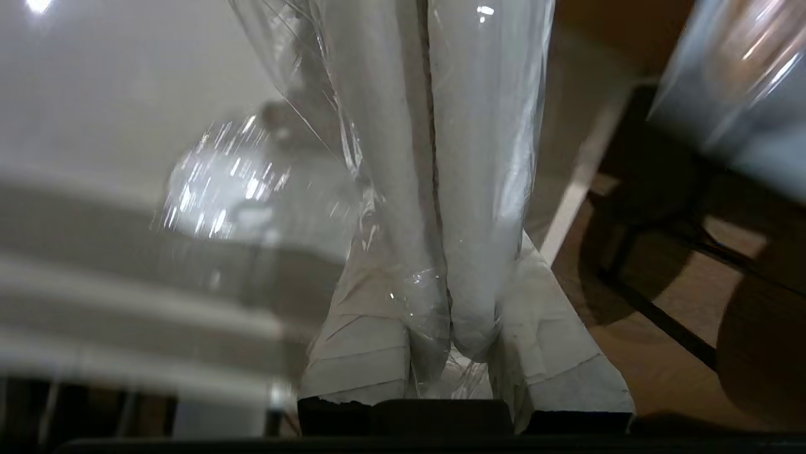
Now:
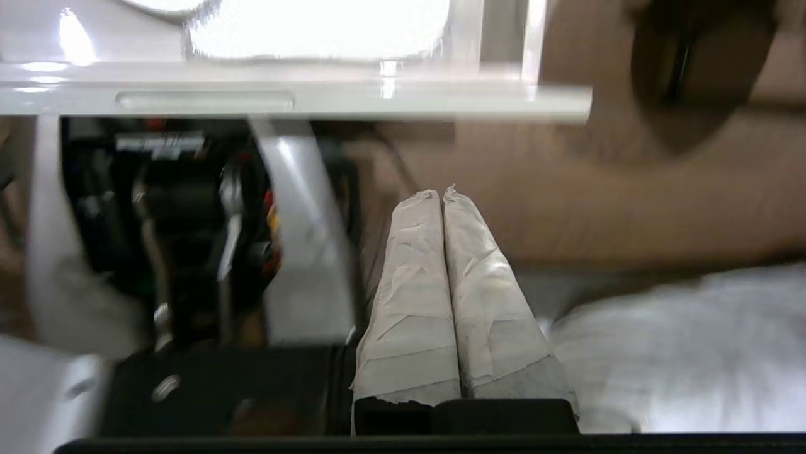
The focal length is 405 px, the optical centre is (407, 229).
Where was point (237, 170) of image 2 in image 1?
hidden
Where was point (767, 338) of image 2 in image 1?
out of view
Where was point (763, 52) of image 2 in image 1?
[687, 258]
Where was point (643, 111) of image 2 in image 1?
[583, 282]
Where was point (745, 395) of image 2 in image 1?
out of view
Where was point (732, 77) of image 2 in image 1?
[660, 271]
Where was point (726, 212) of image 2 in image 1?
[631, 379]
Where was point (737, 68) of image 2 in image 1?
[665, 265]
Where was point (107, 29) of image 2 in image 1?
[87, 171]
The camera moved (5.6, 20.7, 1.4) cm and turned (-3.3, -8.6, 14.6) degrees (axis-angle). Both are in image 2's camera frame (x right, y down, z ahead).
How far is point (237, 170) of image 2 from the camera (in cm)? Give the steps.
Same point in image 1: hidden, so can't triangulate
Depth by eye ≈ 67.9 cm
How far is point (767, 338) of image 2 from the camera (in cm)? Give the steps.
Same point in image 1: out of view, so can't triangulate
Depth by eye ≈ 59.5 cm
